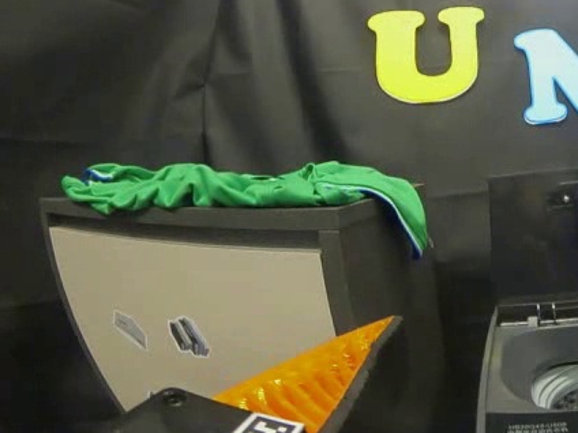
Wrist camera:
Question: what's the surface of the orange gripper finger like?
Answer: shiny and ridged

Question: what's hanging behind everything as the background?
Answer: a black cloth-like backdrop

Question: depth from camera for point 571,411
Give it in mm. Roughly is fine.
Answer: 304 mm.

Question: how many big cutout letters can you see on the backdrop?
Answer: two

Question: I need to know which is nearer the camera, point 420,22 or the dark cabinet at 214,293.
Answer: The dark cabinet at 214,293.

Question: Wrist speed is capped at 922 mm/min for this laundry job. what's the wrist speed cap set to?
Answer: 922 mm/min

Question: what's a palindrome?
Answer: It's a word or phrase that reads the same forwards and backwards, like 'level'.

